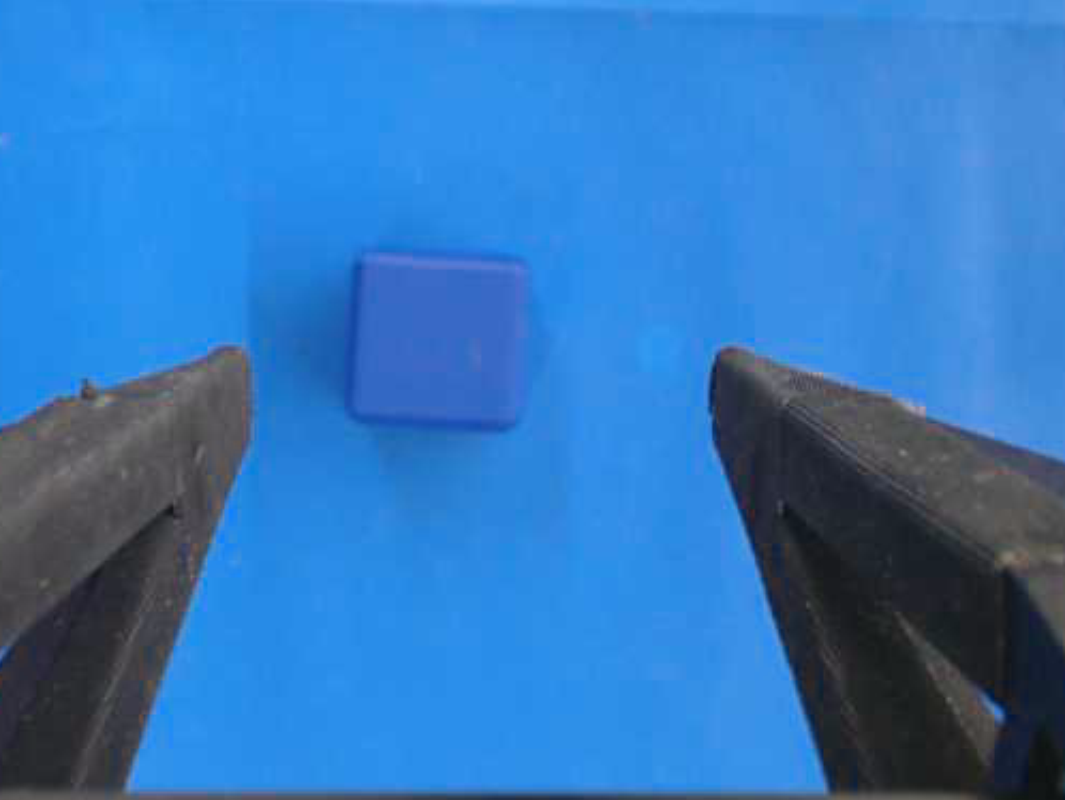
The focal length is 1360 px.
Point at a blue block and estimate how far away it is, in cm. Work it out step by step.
Position in the image: (437, 343)
Edges: (352, 334), (527, 345)
Size in pixels = √((527 − 352)² + (345 − 334)²) = 175 px
Actual size ≈ 4.0 cm
Distance from the camera = focal length × actual size / size in pixels = 1360 × 4.0 / 175 = 31.1 cm
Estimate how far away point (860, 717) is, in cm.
12.5
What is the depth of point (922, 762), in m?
0.12
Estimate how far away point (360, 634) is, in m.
0.35
